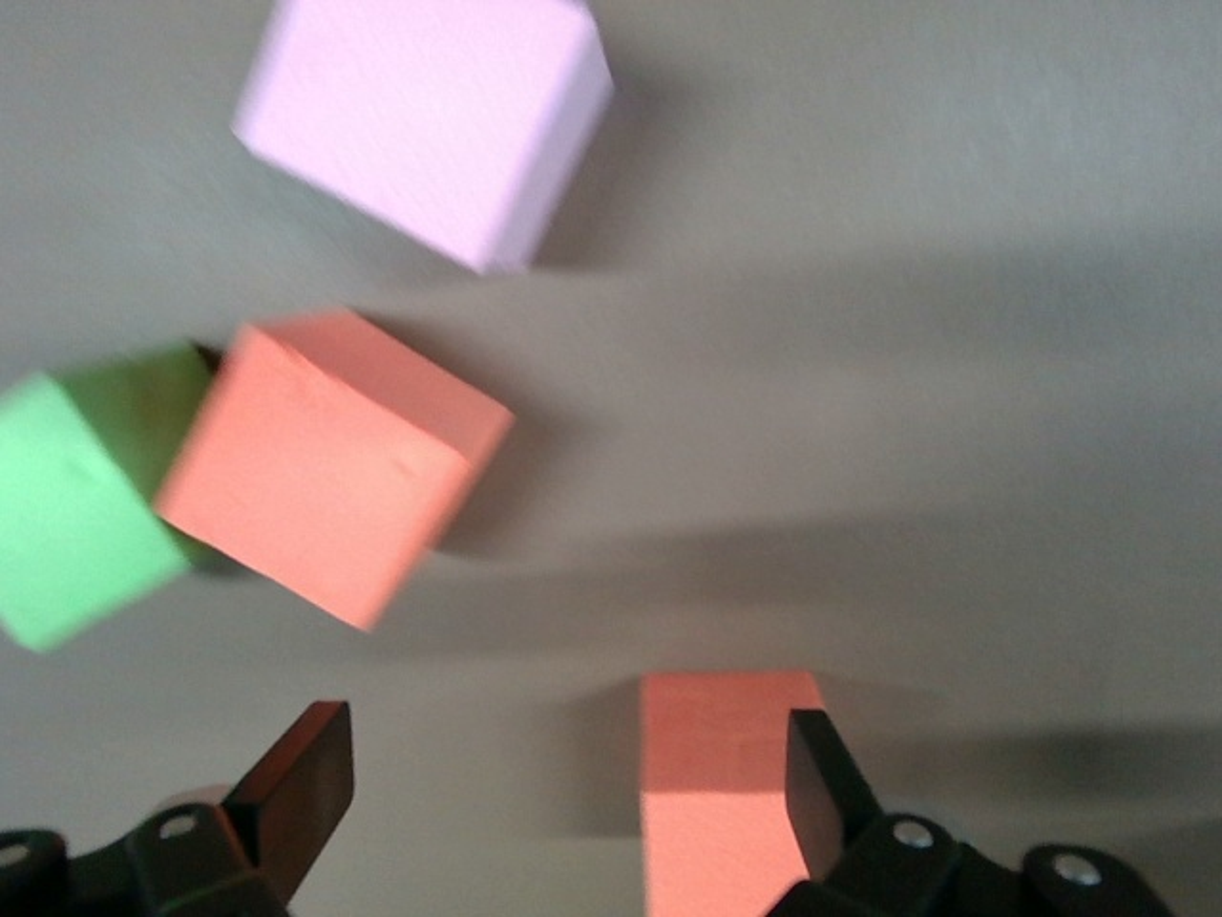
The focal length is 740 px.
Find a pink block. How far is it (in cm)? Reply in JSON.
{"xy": [333, 453], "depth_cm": 18.7}
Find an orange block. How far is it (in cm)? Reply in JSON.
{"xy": [722, 858], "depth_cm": 21.0}
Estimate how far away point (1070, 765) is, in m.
0.267
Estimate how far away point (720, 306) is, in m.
0.229
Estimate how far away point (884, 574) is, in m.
0.250
